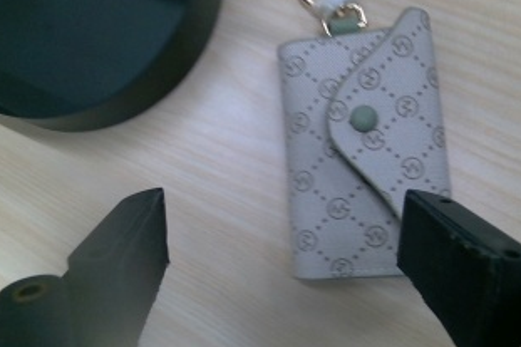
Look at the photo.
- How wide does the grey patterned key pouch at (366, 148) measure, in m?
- 0.060 m
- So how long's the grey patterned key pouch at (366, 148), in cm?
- 9.8 cm
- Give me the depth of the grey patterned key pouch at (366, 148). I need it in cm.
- 13.9 cm
